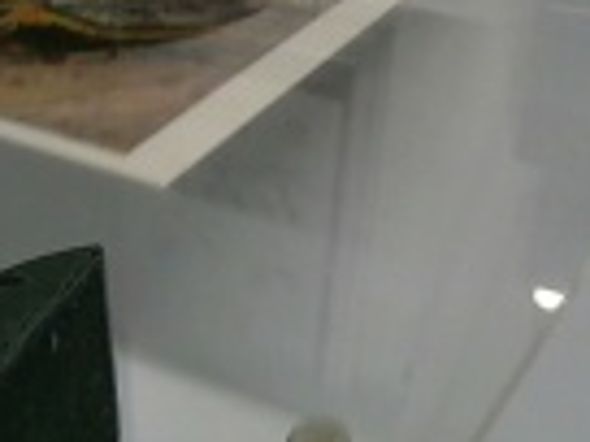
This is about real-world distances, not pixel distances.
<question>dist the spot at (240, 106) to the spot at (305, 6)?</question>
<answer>roughly 0.052 meters</answer>
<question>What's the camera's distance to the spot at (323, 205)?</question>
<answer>roughly 0.230 meters</answer>
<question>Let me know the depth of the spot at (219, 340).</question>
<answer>roughly 0.208 meters</answer>
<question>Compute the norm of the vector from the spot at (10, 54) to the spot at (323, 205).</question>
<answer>roughly 0.079 meters</answer>
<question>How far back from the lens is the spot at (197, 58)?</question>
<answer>roughly 0.210 meters</answer>
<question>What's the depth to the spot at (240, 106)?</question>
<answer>roughly 0.191 meters</answer>
